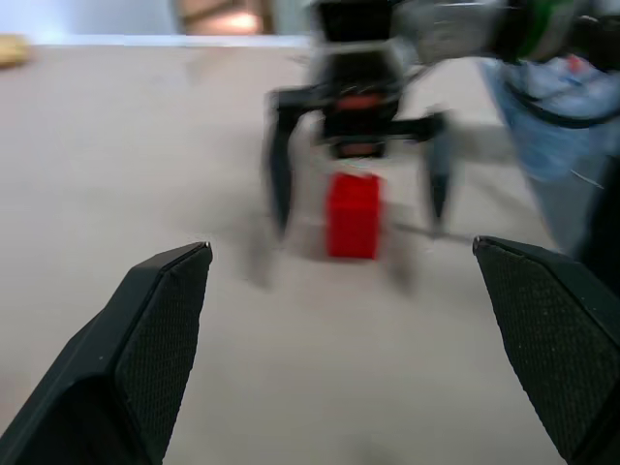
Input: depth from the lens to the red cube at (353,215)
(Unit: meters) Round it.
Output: About 0.20 meters.
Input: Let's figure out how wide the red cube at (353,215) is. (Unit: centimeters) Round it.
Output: About 3 centimeters.
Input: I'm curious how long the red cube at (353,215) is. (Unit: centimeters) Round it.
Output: About 5 centimeters.
